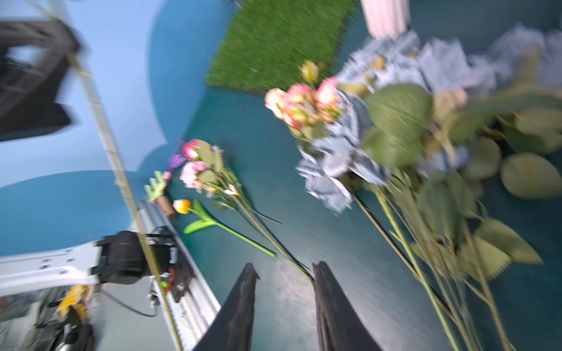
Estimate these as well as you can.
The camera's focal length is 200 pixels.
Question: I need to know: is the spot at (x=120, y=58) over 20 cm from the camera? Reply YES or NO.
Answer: YES

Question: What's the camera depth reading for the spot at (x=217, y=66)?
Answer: 69.0 cm

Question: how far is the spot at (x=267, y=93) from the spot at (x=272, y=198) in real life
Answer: 25.5 cm

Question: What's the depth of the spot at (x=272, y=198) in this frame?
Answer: 37.9 cm

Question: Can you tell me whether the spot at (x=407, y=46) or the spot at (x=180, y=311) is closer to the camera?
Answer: the spot at (x=407, y=46)

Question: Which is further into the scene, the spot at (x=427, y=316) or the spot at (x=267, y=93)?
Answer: the spot at (x=267, y=93)

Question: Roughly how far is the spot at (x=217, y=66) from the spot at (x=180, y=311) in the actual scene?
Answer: 67.0 cm

